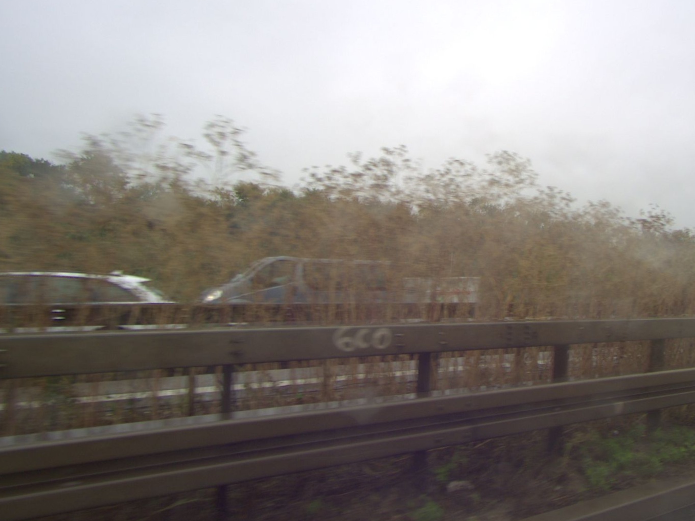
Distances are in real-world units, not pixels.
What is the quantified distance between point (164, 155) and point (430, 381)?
7.75 feet

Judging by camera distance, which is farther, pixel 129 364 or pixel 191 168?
pixel 191 168

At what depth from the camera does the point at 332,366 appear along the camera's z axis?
3.80 metres

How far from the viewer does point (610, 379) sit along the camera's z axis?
12.3 feet

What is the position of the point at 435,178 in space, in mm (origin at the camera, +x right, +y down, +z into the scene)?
(827, -738, 4659)

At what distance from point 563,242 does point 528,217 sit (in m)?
0.47

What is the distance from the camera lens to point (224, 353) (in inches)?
107

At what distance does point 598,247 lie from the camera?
4.56 meters

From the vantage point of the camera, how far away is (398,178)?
4.15 m

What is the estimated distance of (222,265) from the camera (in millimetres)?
3264

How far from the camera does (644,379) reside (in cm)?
385

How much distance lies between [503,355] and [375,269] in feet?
5.49

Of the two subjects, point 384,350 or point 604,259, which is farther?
point 604,259

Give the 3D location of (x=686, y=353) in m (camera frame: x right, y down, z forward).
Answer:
(3.77, 0.99, 5.16)

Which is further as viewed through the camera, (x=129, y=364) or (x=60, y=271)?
(x=60, y=271)

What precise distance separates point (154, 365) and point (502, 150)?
330 centimetres

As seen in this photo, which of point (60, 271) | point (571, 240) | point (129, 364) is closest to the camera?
point (129, 364)

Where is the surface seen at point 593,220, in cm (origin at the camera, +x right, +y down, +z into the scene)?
(260, -41, 508)

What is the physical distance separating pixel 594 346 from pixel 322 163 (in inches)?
123

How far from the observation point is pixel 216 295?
129 inches

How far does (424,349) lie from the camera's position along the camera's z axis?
11.0ft

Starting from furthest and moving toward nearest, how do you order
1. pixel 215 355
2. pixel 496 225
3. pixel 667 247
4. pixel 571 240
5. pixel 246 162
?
pixel 667 247
pixel 496 225
pixel 571 240
pixel 246 162
pixel 215 355

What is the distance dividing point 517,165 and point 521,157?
405 millimetres
